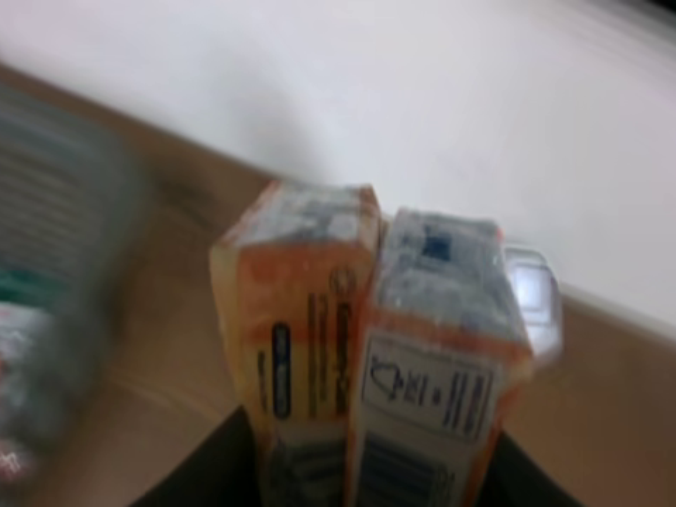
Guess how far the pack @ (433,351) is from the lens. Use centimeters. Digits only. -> 5.9
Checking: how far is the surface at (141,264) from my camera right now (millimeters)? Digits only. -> 578
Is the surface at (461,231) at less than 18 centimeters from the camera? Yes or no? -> Yes
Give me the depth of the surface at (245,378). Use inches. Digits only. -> 2.7
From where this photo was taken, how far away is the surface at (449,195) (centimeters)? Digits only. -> 61.4
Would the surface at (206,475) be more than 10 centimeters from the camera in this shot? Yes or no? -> No
